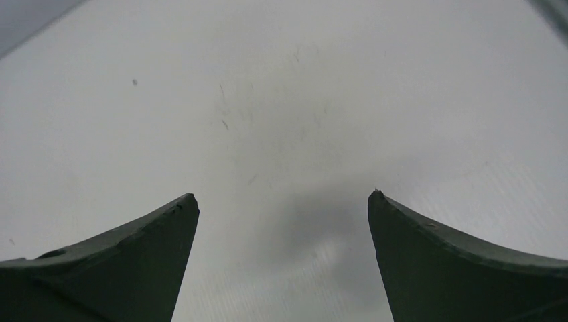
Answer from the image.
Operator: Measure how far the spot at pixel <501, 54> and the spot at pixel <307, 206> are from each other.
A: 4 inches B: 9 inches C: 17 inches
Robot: B
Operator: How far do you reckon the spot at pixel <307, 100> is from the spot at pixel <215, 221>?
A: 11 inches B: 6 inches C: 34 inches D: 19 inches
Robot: B
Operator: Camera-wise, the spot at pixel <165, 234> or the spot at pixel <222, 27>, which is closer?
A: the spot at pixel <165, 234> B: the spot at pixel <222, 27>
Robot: A
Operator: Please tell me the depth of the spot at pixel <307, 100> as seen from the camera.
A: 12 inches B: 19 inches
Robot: A
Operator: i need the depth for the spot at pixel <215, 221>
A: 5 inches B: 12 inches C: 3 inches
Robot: B
